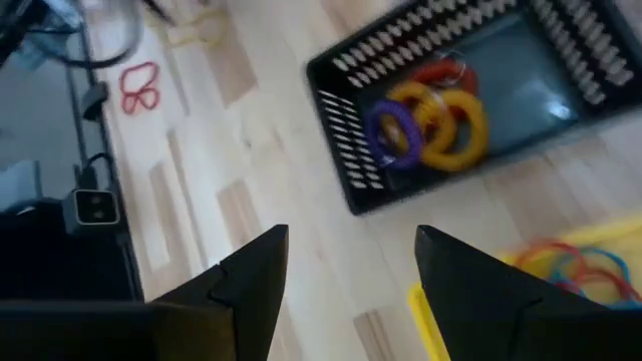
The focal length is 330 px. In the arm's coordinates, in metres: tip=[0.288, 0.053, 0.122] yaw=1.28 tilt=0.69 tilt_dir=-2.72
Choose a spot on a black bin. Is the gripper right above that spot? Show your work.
Black bin: at (431, 119)
Where the gripper would land: (428, 233)
Gap right in the picture ≈ 0.010 m
Gap up in the picture ≈ 0.073 m
Picture right, in the arm's axes = (cos(yaw), sin(yaw)) = (cos(1.28), sin(1.28)) = (0.287, 0.958)
Picture up, in the arm's axes = (-sin(yaw), cos(yaw)) = (-0.958, 0.287)
Move = gap right × picture right + gap up × picture up = 0.010 × (0.287, 0.958) + 0.073 × (-0.958, 0.287) = (-0.067, 0.031) m
Goal = tip + move = (0.288, 0.053) + (-0.067, 0.031) = (0.221, 0.084) m
Length of the move = √((-0.067)² + 0.031²) = 0.074 m
Lined up (within 0.02 m)? 0.074 ≥ 0.02, so no
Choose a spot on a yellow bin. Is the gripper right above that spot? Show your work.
Yellow bin: at (562, 271)
Where the gripper would land: (428, 233)
Gap right in the picture ≈ 0.074 m
Gap up in the picture ≈ -0.021 m
Picture right, in the arm's axes = (cos(yaw), sin(yaw)) = (cos(1.28), sin(1.28)) = (0.287, 0.958)
Picture up, in the arm's axes = (-sin(yaw), cos(yaw)) = (-0.958, 0.287)
Move = gap right × picture right + gap up × picture up = 0.074 × (0.287, 0.958) + (-0.021) × (-0.958, 0.287) = (0.041, 0.065) m
Goal = tip + move = (0.288, 0.053) + (0.041, 0.065) = (0.329, 0.118) m
Length of the move = √(0.041² + 0.065²) = 0.077 m
Lined up (within 0.02 m)? 0.077 ≥ 0.02, so no
